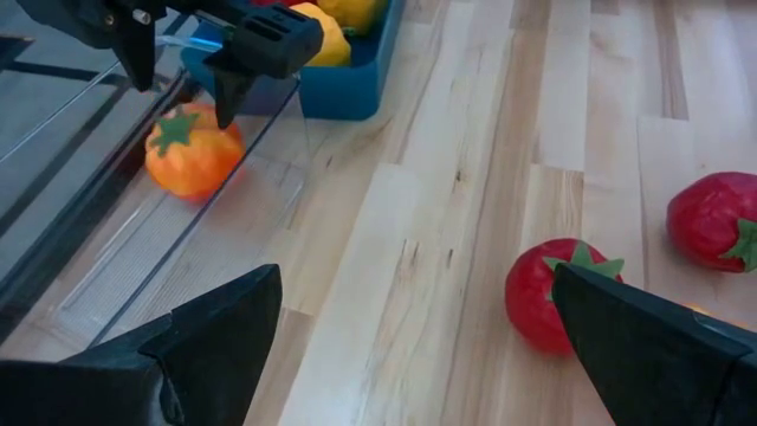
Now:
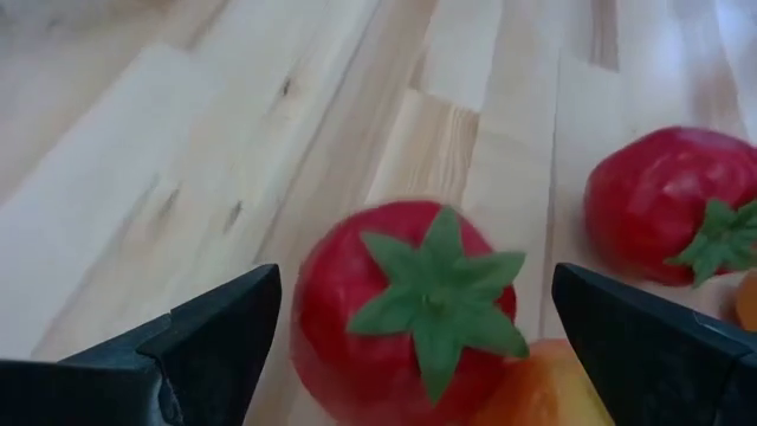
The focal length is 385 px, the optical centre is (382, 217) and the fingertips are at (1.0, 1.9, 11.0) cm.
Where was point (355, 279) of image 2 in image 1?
[542, 279]
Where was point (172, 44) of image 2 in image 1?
[389, 162]
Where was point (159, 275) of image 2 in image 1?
[420, 295]
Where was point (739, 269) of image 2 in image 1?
out of view
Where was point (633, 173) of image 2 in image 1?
[693, 205]
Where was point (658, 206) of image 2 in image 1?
[709, 225]
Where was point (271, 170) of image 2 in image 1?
[463, 229]
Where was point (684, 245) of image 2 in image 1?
[729, 246]
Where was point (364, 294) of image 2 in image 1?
[548, 284]
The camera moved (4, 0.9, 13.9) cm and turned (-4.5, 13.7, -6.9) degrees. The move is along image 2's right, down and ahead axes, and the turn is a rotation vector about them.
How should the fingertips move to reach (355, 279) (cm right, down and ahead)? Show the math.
Same point in image 1: (542, 279)
Lens distortion: small
Corrected for the turn = (542, 279) rotated by (4.5, -13.7, 6.9) degrees = (435, 257)
Parallax in x = 435 - 355 = 80 px
Pixels from centre = 435 - 382 = 53 px
Depth = (focal length * move right - pixels from centre * move ahead) / parallax = (385 * 4 - 53 * 13.9) / 80 = (1540 - 736.7) / 80 = 803.3 / 80 = 10.0 cm
Right of the camera = (x - centre x) * depth / focal length = (355 - 382) * 10.0 / 385 = -0.7 cm
Down from the camera = (y - centre y) * depth / focal length = (279 - 217) * 10.0 / 385 = 1.6 cm
Offset = (right, down, depth) - fingertips = (-0.7, 1.6, 10.0) - (1.0, 1.9, 11.0) = (-1.7, -0.3, -1.0) cm
Is that point where the fingertips would close? yes
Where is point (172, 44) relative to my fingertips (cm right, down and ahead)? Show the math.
Same point in image 1: (389, 162)
Lens distortion: small
Corrected for the turn = (389, 162) rotated by (4.5, -13.7, 6.9) degrees = (304, 125)
Parallax in x = 304 - 172 = 132 px
Pixels from centre = 304 - 382 = -78 px
Depth = (focal length * move right - pixels from centre * move ahead) / parallax = (385 * 4 - (-78) * 13.9) / 132 = (1540 - (-1084.2)) / 132 = 2624.2 / 132 = 19.9 cm
Right of the camera ≈ -11.1 cm
Down from the camera ≈ -9.0 cm
Offset = (right, down, depth) - fingertips = (-11.1, -9.0, 19.9) - (1.0, 1.9, 11.0) = (-12.1, -10.9, 8.9) cm
Is that point where the fingertips would close? no
